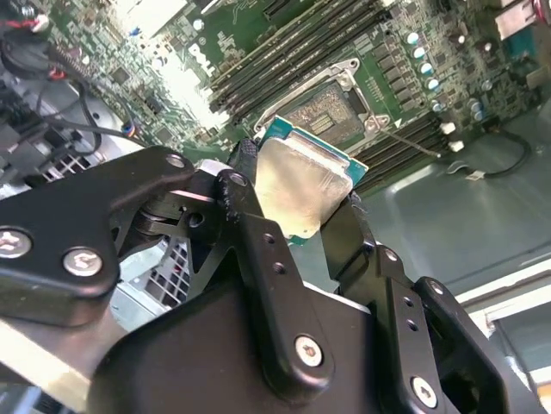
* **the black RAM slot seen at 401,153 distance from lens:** 12 inches
